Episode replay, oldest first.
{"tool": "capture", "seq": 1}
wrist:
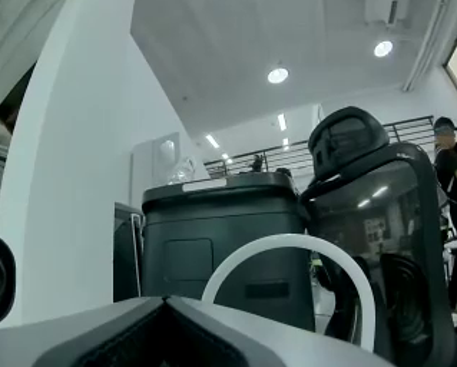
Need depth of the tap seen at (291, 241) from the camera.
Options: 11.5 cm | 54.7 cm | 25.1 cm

25.1 cm

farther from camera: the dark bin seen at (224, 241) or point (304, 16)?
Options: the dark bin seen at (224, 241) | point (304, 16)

point (304, 16)

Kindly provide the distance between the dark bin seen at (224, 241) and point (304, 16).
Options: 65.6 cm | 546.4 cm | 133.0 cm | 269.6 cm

546.4 cm

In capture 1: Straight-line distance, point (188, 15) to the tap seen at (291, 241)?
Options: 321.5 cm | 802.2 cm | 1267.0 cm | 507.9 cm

507.9 cm

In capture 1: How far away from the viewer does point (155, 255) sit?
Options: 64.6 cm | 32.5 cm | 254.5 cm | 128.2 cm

64.6 cm

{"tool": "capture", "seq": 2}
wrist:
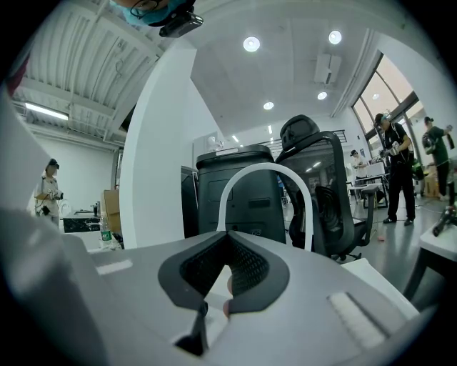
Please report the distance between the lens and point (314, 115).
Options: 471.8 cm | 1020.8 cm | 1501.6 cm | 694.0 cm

471.8 cm

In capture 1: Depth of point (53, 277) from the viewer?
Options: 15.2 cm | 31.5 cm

31.5 cm

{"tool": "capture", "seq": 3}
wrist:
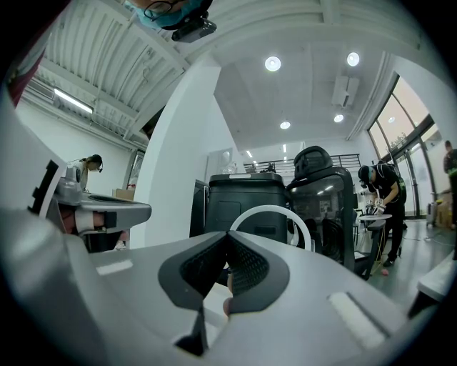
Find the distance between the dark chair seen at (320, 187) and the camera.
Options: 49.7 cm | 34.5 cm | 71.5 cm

49.7 cm

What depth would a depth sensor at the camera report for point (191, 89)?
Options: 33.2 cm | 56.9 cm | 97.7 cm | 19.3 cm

56.9 cm

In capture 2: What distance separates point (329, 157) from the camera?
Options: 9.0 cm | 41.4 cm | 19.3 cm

41.4 cm

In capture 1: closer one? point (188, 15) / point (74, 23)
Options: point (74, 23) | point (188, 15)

point (74, 23)

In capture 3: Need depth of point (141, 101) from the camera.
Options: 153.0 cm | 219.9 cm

153.0 cm

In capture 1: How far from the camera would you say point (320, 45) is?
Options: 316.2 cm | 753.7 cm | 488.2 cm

488.2 cm

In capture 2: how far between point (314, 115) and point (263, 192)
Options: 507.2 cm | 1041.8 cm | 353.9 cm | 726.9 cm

726.9 cm

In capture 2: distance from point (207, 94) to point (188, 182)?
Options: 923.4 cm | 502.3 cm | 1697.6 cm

502.3 cm

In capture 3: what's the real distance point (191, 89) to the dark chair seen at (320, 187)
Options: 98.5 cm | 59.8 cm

98.5 cm

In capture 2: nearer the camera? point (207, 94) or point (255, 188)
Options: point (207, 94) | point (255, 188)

point (255, 188)

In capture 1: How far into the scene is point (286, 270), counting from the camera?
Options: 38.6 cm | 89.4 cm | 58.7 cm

58.7 cm

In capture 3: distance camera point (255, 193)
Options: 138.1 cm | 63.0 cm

63.0 cm

